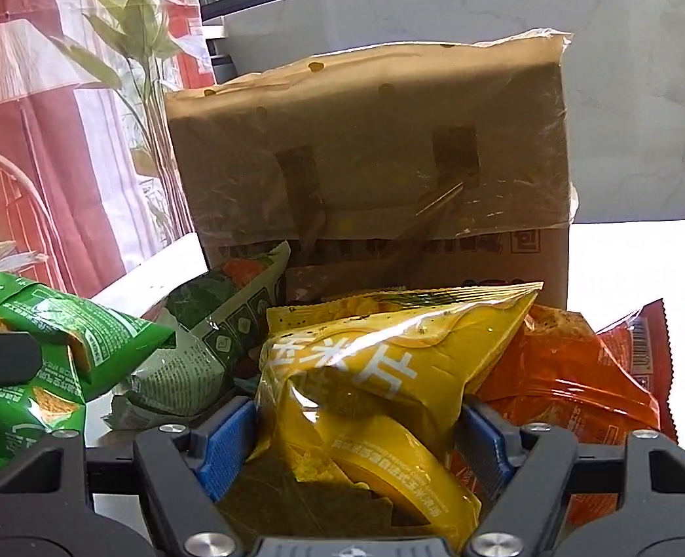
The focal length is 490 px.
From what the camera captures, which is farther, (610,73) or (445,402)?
(610,73)

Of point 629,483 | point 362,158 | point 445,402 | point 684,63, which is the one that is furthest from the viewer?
point 684,63

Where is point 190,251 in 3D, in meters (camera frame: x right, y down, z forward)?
(-0.240, -0.043, 0.746)

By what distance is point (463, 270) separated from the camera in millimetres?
337

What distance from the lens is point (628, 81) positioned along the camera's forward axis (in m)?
1.327

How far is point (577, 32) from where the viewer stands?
130.1 cm

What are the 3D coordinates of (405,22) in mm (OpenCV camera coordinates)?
(198, -831, 1426)

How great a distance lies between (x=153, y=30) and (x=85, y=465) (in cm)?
92.3

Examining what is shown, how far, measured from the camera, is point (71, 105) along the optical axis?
637mm

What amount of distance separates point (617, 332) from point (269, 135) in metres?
0.258

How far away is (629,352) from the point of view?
218 millimetres

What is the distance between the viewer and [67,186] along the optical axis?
2.116 feet

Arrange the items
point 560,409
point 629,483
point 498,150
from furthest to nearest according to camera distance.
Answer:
1. point 498,150
2. point 560,409
3. point 629,483

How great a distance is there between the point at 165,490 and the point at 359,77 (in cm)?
27.7

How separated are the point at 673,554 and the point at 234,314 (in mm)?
298

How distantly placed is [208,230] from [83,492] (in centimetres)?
34.9

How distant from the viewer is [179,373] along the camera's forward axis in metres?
0.283

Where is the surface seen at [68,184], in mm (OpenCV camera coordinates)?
(-413, -142, 645)

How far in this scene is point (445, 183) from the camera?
0.310 metres

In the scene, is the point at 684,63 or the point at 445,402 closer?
the point at 445,402

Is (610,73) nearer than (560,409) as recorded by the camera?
No

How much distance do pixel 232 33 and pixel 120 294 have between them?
4.239 feet

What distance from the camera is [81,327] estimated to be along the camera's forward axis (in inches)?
7.17
